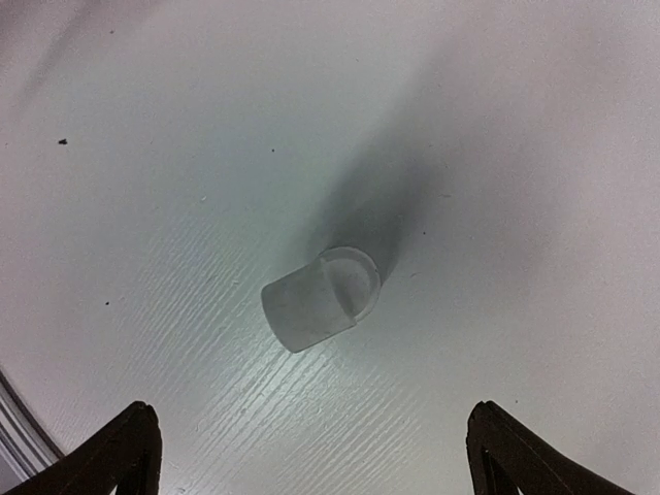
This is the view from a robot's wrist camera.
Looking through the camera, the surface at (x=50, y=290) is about 22.7cm away.
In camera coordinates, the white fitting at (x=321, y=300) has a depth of 14.3cm.
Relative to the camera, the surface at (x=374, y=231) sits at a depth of 19.5cm.
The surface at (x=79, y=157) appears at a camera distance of 22.1cm.
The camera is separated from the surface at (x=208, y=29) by 20.6cm.
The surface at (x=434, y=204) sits 19.1cm from the camera.
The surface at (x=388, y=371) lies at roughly 19.6cm from the camera.
